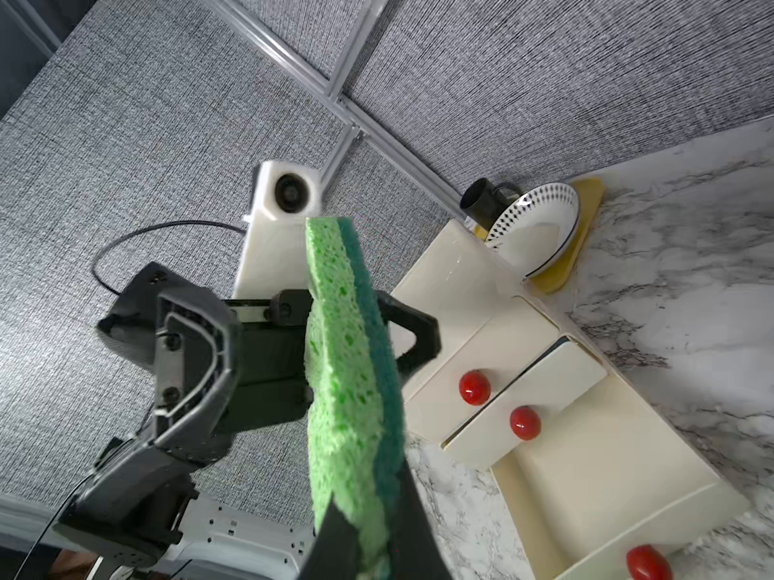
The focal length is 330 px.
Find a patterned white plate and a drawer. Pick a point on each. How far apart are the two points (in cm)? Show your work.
Patterned white plate: at (549, 204), depth ~ 61.6 cm
Drawer: at (517, 335), depth ~ 30.6 cm
Difference across the image ~ 26.9 cm
Depth difference = 61.6 - 30.6 = 31.0 cm
Straight-line distance = sqrt(difference across the image**2 + depth difference**2) = sqrt(26.9**2 + 31.0**2) = 41.0 cm
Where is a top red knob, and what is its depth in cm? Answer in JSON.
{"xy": [472, 385], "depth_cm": 31.5}
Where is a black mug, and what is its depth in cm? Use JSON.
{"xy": [485, 202], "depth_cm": 69.6}
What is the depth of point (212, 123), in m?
0.745
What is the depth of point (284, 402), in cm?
18.0
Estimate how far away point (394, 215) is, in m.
0.919
